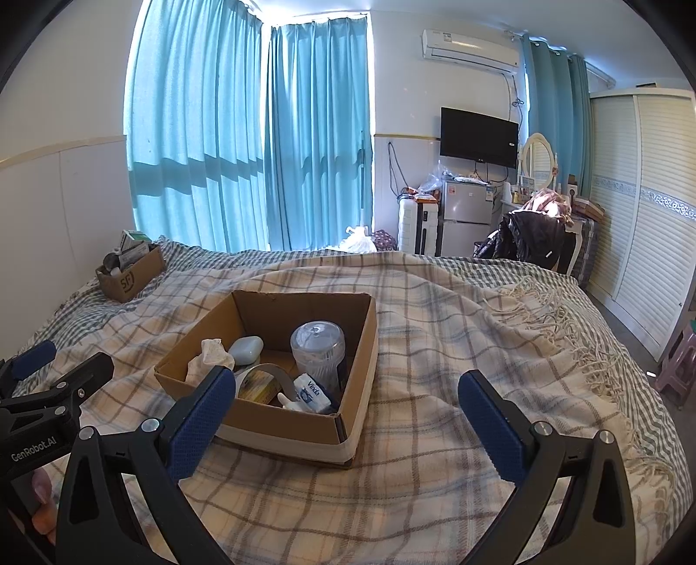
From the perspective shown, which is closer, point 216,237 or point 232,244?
point 216,237

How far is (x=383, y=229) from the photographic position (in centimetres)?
231.6

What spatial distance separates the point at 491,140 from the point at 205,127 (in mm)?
2151

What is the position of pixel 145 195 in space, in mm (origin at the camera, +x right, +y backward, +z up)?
(-895, -880, 428)

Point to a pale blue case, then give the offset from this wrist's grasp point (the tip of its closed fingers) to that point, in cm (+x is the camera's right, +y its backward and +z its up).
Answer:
(245, 350), offset (-13.5, -19.9, -4.0)

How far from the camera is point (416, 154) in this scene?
1.987 m

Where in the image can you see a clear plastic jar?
[317,348]

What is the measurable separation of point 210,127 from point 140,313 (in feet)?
4.343

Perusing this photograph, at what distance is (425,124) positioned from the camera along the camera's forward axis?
185.5cm

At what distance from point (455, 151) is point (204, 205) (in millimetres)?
1916

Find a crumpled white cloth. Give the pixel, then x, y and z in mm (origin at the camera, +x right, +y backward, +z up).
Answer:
(213, 353), at (-156, -277, -72)

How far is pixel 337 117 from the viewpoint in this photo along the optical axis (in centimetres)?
200.5

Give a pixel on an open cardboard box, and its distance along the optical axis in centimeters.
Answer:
(296, 423), 19.6 centimeters

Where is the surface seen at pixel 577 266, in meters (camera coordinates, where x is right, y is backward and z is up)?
(2.040, -1.734, 0.227)

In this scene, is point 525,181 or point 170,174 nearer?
point 170,174

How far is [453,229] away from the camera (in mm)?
1882

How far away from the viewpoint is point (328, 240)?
8.271ft

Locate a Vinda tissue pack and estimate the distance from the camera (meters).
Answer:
(310,393), 0.248 meters

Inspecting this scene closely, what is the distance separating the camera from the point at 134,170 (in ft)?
2.524

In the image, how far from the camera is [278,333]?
0.395 metres

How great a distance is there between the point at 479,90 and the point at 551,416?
2.511 meters

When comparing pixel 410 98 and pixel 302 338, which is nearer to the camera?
pixel 302 338

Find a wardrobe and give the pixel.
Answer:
(652, 208)
